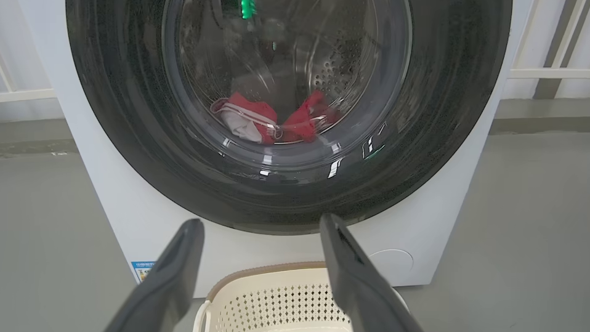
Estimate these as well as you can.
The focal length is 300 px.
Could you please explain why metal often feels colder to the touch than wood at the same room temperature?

Metal conducts heat away from your skin faster than wood does.

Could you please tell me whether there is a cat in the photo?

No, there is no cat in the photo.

How far is point [289, 62] from where the picture was taken (centimetres)? Just the number.

43.2

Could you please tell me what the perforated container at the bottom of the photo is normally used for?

It is normally used for holding and carrying laundry.

Has point [464, 147] got more than 100cm of space between it and the camera?

No

is the white washing machine at [93, 159] nearer to camera compared to the cream basket at [247, 326]

Yes

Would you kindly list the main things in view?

Washing machine, clothes, basket, gripper fingers, railings, floor

Compare the depth of point [14, 179] and point [167, 111]. Which is farther?

point [14, 179]

